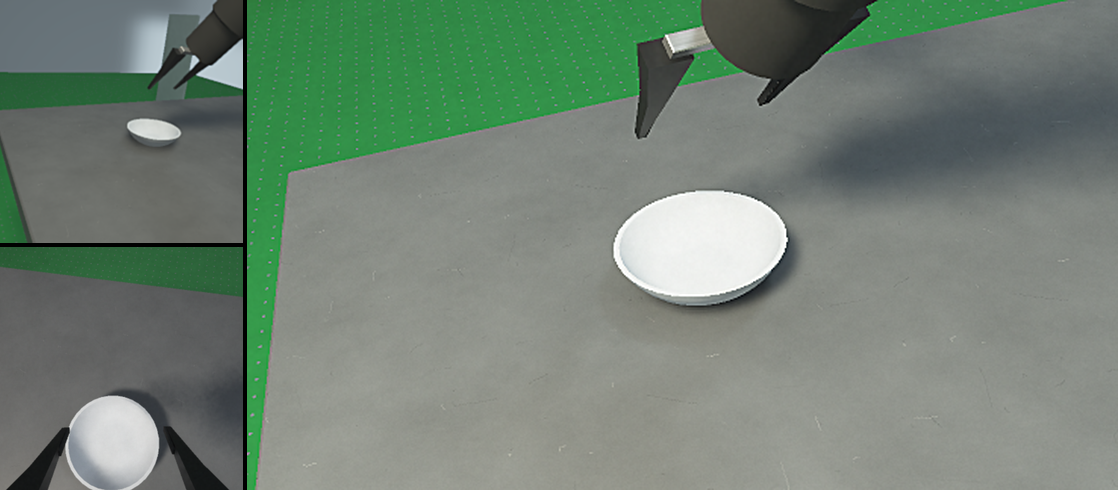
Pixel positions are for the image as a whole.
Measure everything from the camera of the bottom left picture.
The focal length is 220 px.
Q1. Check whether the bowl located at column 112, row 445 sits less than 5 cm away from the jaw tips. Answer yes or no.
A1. No

